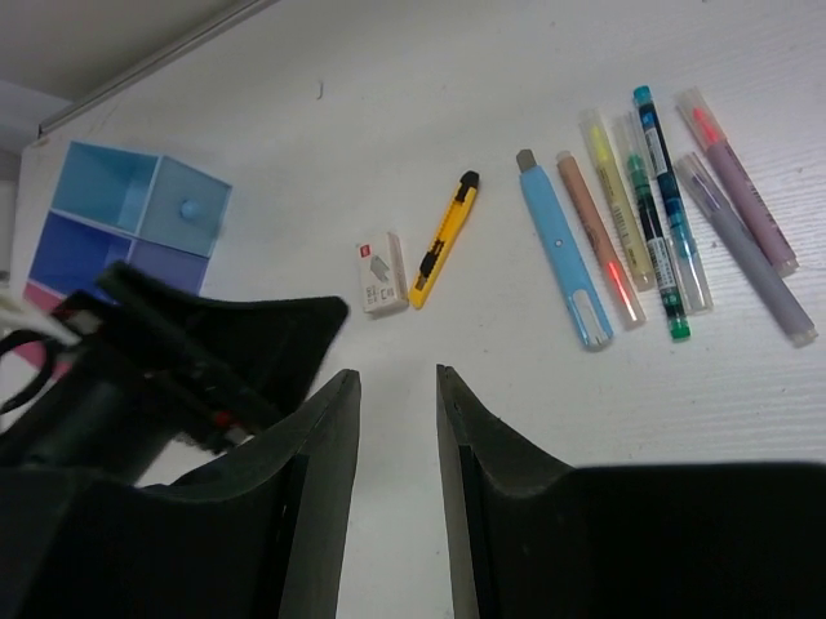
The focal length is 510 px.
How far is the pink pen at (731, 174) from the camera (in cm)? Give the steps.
True size ≈ 12.1 cm
Endpoints: (683, 91), (789, 273)
Apparent size = √((789 − 683)² + (273 − 91)²) = 211 px
Depth = focal length × true size ÷ apparent size = 510 × 12.1 ÷ 211 = 29.2 cm
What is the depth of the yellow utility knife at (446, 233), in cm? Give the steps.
True size ≈ 10.2 cm
Endpoints: (413, 305), (475, 173)
Apparent size = √((475 − 413)² + (305 − 173)²) = 146 px
Depth = focal length × true size ÷ apparent size = 510 × 10.2 ÷ 146 = 35.6 cm
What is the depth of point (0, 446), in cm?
19.7
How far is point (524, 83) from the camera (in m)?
0.355
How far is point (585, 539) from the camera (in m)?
0.032
